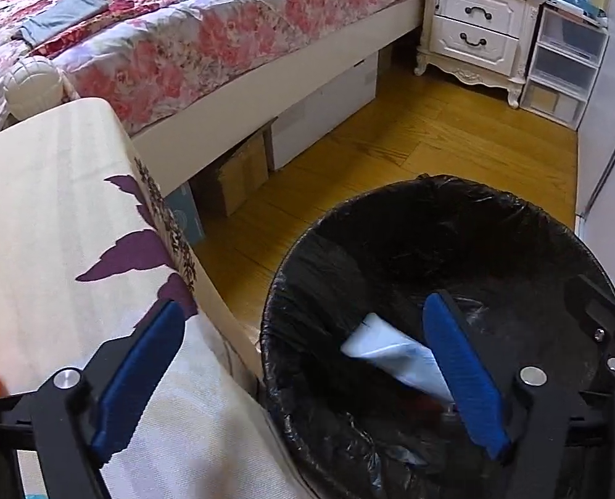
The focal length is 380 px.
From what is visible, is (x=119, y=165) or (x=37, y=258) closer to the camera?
(x=37, y=258)

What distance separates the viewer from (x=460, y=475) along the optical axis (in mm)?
218

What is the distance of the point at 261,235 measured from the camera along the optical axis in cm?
102.0

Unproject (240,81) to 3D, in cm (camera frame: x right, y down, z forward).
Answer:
(-15.1, -37.4, 78.1)

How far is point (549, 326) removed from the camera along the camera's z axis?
268mm

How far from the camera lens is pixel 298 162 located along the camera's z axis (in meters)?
1.22

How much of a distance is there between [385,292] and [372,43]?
1.19 metres

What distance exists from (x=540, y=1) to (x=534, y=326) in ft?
4.97

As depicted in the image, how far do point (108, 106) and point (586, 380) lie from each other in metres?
0.45

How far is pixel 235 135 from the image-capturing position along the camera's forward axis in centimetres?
87.2

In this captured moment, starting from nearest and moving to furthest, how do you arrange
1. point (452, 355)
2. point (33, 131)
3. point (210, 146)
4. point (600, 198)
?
point (452, 355)
point (33, 131)
point (210, 146)
point (600, 198)

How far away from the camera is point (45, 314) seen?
150mm

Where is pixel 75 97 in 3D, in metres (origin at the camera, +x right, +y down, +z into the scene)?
(-0.348, -0.218, 0.455)

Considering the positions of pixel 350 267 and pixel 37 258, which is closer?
pixel 37 258

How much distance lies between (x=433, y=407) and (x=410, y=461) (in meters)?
0.05

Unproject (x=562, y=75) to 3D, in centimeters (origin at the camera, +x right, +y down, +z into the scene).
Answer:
(115.9, -73.8, 128.3)

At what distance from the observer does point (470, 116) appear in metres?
1.42

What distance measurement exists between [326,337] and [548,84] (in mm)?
1697

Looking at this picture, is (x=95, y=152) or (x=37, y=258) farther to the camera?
(x=95, y=152)

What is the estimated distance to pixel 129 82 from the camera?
546mm

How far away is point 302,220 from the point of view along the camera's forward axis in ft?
3.46

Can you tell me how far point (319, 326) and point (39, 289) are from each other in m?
0.18

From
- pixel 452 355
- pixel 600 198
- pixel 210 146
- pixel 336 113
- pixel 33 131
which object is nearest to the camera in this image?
pixel 452 355
